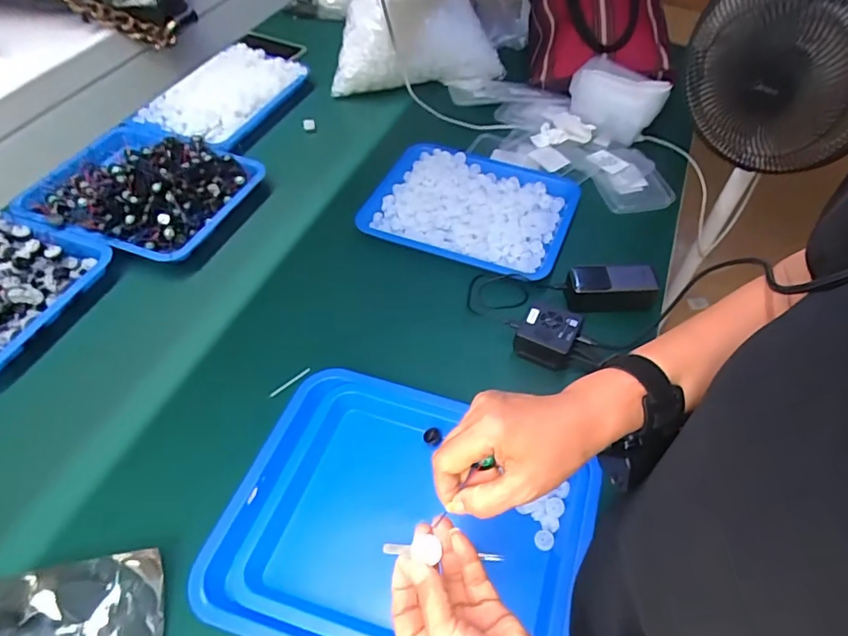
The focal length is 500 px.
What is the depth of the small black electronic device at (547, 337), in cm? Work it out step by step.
Edge pixels: (565, 310), (543, 366)
Physical span ~ 8.4 cm
Apparent span = sqrt((565 - 543)**2 + (366 - 310)**2) = 60 px
Depth = focal length * physical span / apparent span = 500 * 8.4 / 60 = 70.0 cm
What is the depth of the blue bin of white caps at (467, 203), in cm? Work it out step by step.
Edge pixels: (377, 187), (565, 237)
Physical span ~ 33.0 cm
Apparent span = sqrt((565 - 377)**2 + (237 - 187)**2) = 195 px
Depth = focal length * physical span / apparent span = 500 * 33.0 / 195 = 84.6 cm
